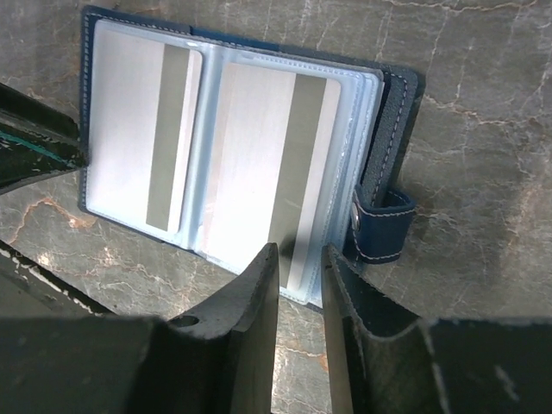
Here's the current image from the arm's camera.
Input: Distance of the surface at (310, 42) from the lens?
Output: Estimated at 14.8 cm.
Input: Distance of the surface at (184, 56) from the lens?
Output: Estimated at 16.4 cm.
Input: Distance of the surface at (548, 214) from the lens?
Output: Estimated at 11.7 cm.
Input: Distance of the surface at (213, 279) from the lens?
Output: Estimated at 19.1 cm.
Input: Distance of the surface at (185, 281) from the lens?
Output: Estimated at 20.1 cm.
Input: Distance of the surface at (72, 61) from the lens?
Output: Estimated at 21.5 cm.
